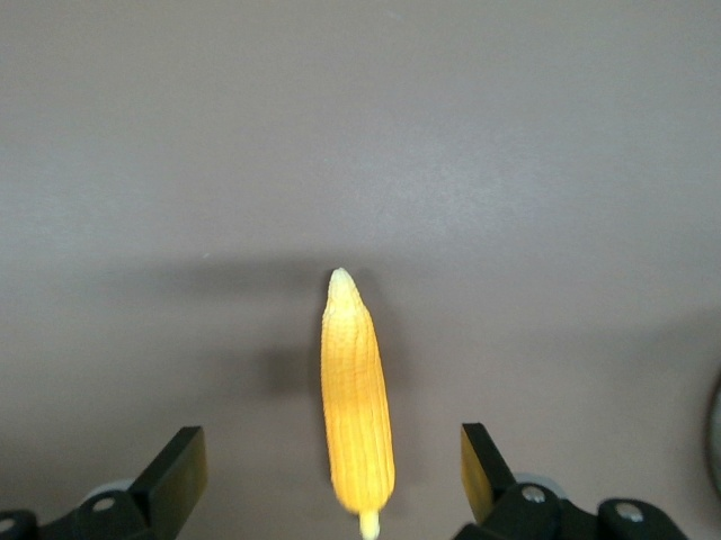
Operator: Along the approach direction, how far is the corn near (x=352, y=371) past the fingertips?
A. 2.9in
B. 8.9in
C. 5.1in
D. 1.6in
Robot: C.
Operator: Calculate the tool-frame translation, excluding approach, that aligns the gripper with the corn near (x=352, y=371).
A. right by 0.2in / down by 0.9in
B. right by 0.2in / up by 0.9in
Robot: A.
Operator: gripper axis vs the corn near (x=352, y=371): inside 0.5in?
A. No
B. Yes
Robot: A.
